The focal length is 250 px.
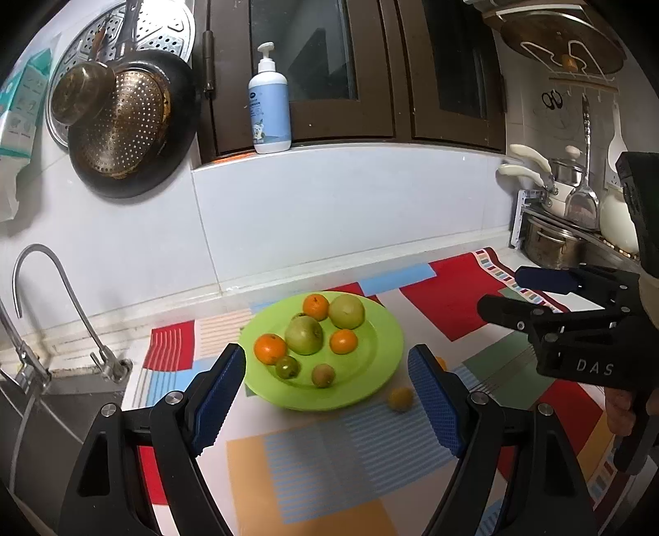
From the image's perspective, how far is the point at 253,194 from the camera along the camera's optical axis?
13.65 inches

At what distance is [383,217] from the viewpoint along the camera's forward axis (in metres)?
0.43

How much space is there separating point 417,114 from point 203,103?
1.338 feet

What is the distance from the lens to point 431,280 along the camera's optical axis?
44.4 cm

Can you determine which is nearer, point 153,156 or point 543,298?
point 153,156

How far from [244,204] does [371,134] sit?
27.2 cm

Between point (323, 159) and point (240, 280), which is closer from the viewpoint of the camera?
point (323, 159)

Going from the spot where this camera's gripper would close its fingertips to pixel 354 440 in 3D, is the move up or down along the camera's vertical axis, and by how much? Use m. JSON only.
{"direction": "down", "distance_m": 0.122}

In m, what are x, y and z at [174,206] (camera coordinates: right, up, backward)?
(-0.224, 0.108, -0.313)

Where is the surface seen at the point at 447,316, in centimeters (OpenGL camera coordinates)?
(18.9, -5.7, -36.0)

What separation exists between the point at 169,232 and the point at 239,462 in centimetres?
32.4

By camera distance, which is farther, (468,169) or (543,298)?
(468,169)

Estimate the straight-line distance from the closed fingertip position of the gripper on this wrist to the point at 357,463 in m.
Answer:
0.15

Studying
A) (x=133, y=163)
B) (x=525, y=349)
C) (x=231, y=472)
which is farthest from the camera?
(x=525, y=349)

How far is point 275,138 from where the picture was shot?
1.062 ft

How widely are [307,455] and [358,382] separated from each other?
0.324 ft

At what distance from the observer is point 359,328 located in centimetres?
35.0

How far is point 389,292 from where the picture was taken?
431 millimetres

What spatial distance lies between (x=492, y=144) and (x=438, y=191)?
0.986 feet

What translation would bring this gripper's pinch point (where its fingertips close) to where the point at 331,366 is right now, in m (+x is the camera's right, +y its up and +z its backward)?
(0.006, -0.063, -0.145)

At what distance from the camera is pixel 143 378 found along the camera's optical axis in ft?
0.87

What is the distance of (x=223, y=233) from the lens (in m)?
0.36

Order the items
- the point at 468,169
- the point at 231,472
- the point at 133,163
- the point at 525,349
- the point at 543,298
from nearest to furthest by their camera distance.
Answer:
1. the point at 231,472
2. the point at 133,163
3. the point at 525,349
4. the point at 543,298
5. the point at 468,169

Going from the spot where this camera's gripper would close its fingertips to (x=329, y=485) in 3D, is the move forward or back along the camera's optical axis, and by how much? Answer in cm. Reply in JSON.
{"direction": "forward", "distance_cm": 4.1}

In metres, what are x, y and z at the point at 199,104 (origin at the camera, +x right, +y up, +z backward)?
(-0.177, 0.244, -0.258)

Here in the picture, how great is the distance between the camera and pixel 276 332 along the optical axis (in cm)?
35.2

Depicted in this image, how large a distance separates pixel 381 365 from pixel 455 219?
37.6cm
